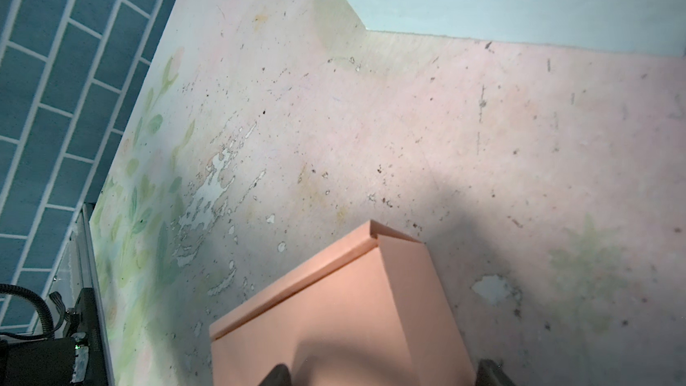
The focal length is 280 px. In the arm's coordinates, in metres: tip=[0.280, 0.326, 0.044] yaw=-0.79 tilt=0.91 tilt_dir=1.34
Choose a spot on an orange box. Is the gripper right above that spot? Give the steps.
Orange box: at (354, 319)
Where the gripper would land: (376, 377)
Error right in the picture ≈ 0.001 m
Error up in the picture ≈ 0.019 m
Picture right, in the arm's axes = (cos(yaw), sin(yaw)) = (cos(-0.79), sin(-0.79)) = (0.704, -0.710)
Picture up, in the arm's axes = (-sin(yaw), cos(yaw)) = (0.710, 0.704)
Move = error right * picture right + error up * picture up = 0.001 * (0.704, -0.710) + 0.019 * (0.710, 0.704) = (0.014, 0.013) m
New position = tip + move = (0.280, 0.326) + (0.014, 0.013) = (0.294, 0.339) m
Length of the move = sqrt(0.014^2 + 0.013^2) = 0.019 m
Lined up (within 0.02 m)? 0.019 < 0.02, so yes
